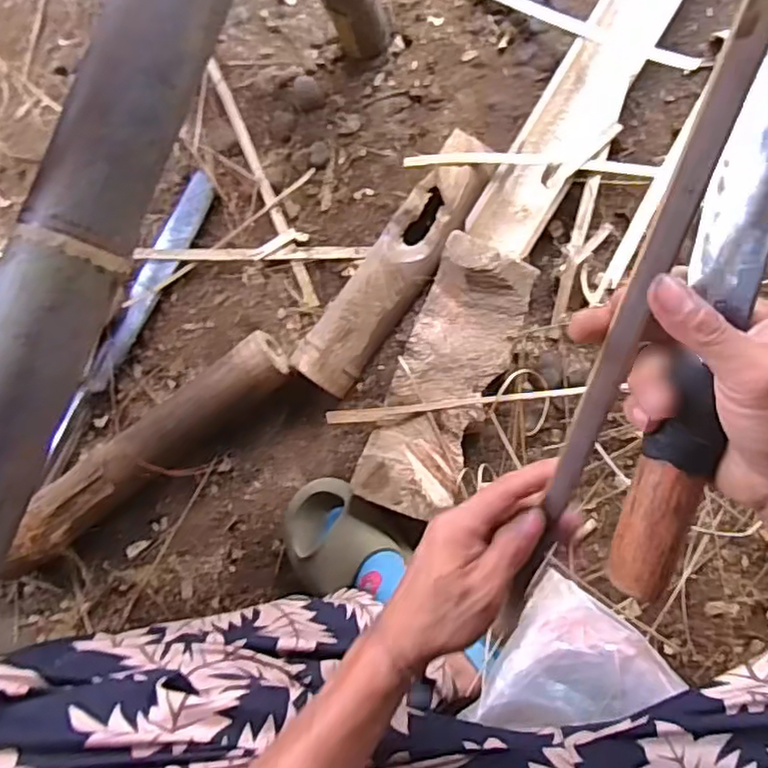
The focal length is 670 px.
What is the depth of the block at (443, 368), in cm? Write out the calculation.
Endpoints: (502, 252), (397, 512)
Actual size ≈ 29.7 cm
Size in pixels = √((502 - 397)² + (512 - 252)²) = 280 px
Distance = focal length × actual size / size in pixels = 670 × 29.7 / 280 = 71.1 cm
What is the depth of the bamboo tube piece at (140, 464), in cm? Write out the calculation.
Endpoints: (3, 562), (283, 352)
Actual size ≈ 39.4 cm
Size in pixels = √((283 - 3)² + (562 - 352)²) = 350 px
Distance = focal length × actual size / size in pixels = 670 × 39.4 / 350 = 75.4 cm
